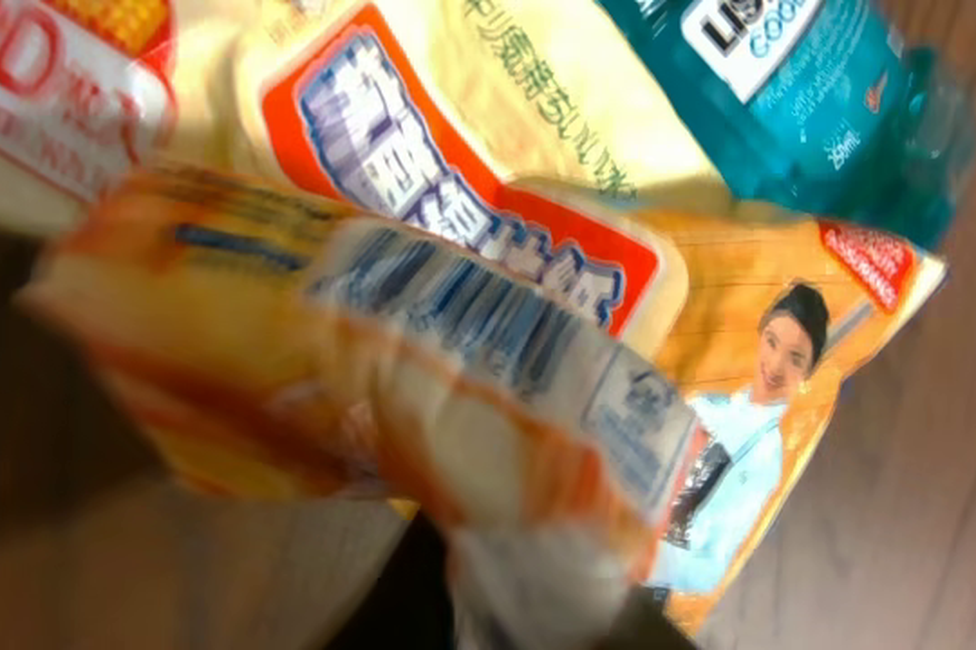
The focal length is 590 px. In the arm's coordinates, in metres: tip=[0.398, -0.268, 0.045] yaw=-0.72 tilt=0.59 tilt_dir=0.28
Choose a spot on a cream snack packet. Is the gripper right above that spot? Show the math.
Cream snack packet: at (65, 82)
Spot straight below the gripper: (414, 472)
Error right in the picture ≈ -0.076 m
Error up in the picture ≈ 0.085 m
Picture right, in the arm's axes = (cos(yaw), sin(yaw)) = (cos(-0.72), sin(-0.72)) = (0.752, -0.659)
Picture up, in the arm's axes = (-sin(yaw), cos(yaw)) = (0.659, 0.752)
Move = error right × picture right + error up × picture up = -0.076 × (0.752, -0.659) + 0.085 × (0.659, 0.752) = (-0.001, 0.114) m
Goal = tip + move = (0.398, -0.268) + (-0.001, 0.114) = (0.397, -0.154) m
Distance to move = √((-0.001)² + 0.114²) = 0.114 m
Lined up (within 0.02 m)? 0.114 ≥ 0.02, so no
